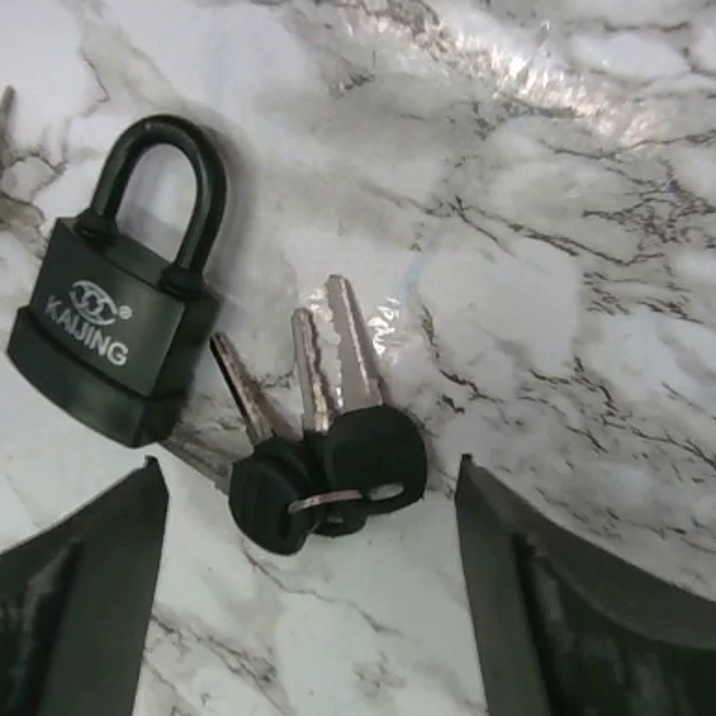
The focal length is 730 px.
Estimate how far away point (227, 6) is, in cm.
19.4
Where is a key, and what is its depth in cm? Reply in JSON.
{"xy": [375, 449], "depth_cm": 18.9}
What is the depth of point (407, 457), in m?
0.189
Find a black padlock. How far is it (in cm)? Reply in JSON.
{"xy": [110, 331], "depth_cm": 20.2}
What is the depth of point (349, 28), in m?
0.181
